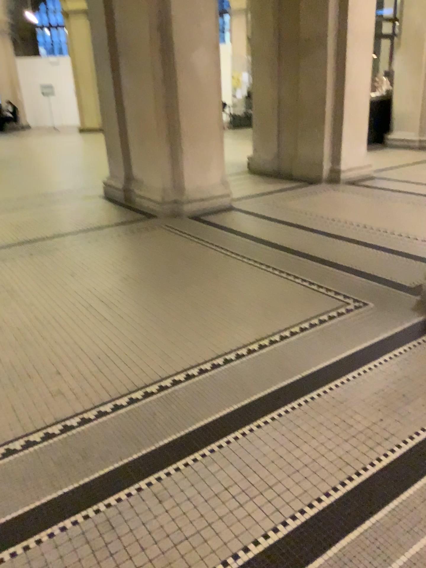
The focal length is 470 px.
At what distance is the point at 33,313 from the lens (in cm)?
317

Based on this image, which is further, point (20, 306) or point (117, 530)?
point (20, 306)

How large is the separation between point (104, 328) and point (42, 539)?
148 cm

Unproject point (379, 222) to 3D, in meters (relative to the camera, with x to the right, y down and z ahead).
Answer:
(1.70, -0.57, 4.76)

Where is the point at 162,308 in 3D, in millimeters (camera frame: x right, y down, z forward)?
(-335, 205, 3141)

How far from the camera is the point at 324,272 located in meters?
3.58

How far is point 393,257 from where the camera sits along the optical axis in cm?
385

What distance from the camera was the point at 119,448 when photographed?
1911 mm

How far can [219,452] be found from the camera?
6.10ft

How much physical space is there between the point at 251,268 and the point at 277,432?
192 cm

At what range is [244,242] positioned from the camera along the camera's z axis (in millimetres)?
4375

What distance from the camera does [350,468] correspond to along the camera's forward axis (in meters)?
1.75

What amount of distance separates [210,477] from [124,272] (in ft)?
7.58

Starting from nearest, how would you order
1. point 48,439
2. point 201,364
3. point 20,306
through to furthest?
point 48,439 → point 201,364 → point 20,306

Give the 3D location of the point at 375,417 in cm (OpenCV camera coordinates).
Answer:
(70, 60, 201)

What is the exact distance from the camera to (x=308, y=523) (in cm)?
154

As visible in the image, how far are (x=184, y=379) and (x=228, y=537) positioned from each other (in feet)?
3.06

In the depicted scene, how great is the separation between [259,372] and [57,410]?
986 millimetres

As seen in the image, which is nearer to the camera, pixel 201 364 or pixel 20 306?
pixel 201 364

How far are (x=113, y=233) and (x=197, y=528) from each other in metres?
3.65

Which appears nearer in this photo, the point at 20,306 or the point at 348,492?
the point at 348,492

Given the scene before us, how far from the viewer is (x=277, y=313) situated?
2.98 metres

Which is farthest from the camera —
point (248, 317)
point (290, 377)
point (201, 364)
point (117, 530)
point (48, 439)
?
point (248, 317)
